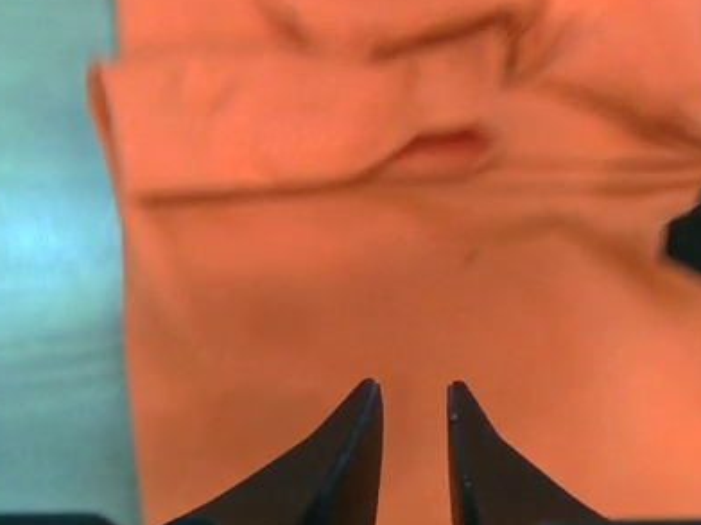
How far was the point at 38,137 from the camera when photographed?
0.200m

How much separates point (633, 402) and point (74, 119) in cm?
19.8

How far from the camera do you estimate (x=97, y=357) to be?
0.202 m

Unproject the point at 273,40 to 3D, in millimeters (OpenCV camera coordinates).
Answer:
(-22, -64, 213)

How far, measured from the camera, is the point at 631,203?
0.769 ft

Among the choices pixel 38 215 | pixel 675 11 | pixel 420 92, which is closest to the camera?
pixel 38 215

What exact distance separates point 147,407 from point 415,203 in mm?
99

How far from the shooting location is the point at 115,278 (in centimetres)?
20.3

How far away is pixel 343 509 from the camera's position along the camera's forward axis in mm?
86

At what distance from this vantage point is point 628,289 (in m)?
0.237

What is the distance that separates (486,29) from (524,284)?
82mm

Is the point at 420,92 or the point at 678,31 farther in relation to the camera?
the point at 678,31

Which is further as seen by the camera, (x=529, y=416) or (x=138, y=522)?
(x=529, y=416)

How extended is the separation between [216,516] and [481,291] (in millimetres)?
160

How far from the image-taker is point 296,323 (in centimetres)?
21.3

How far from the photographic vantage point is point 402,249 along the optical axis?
220mm

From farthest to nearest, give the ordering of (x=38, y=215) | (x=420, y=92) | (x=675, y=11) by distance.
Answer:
(x=675, y=11) → (x=420, y=92) → (x=38, y=215)

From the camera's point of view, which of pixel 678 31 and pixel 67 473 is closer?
pixel 67 473

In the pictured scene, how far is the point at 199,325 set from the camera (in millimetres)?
206

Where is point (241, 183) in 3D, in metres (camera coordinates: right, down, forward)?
(-0.030, -0.022, 0.207)

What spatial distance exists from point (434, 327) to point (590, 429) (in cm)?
6.8

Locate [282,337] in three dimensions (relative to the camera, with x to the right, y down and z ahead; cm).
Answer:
(-2.0, 2.3, 21.2)

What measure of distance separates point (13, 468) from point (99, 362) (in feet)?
0.116
